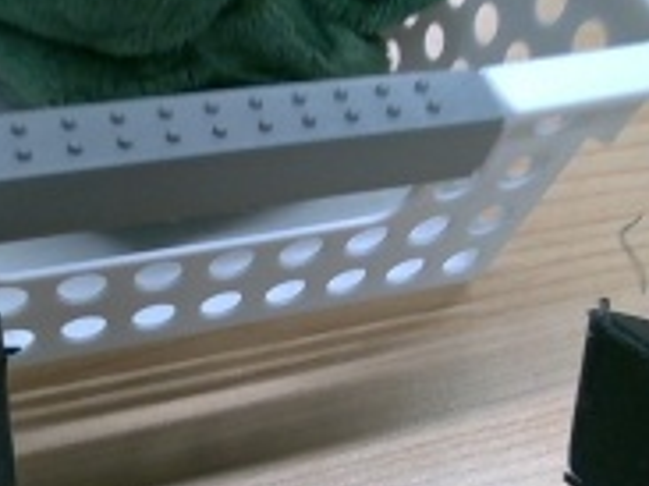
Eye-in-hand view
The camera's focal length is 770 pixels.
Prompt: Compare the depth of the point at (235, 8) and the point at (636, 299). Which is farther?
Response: point at (636, 299)

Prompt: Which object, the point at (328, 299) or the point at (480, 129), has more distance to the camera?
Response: point at (328, 299)

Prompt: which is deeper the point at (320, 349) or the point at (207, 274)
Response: point at (320, 349)

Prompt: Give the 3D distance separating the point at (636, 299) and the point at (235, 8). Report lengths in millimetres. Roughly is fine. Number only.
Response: 122

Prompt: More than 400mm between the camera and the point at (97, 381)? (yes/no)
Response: No.

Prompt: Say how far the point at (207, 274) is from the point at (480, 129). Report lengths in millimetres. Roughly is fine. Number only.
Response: 56

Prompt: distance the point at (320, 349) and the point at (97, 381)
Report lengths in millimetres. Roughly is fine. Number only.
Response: 50

